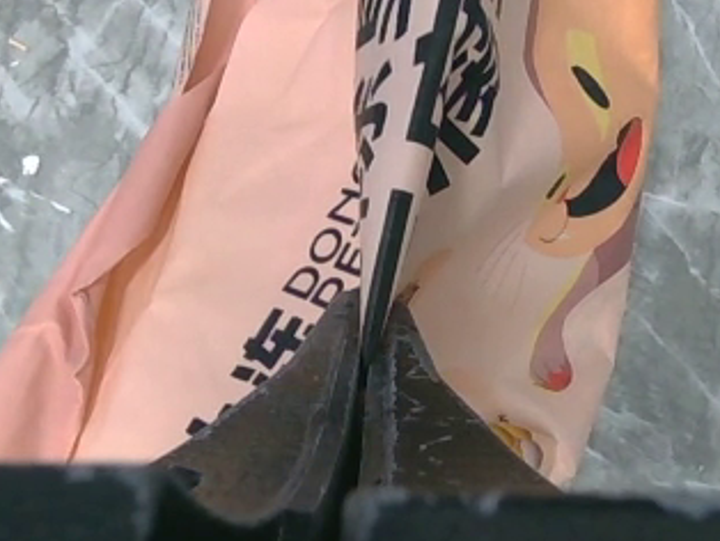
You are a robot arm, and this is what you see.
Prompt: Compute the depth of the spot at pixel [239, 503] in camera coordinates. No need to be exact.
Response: Approximately 71 millimetres.

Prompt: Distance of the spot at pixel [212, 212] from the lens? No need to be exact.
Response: 181 millimetres, roughly.

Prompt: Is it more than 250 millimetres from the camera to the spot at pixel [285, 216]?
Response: no

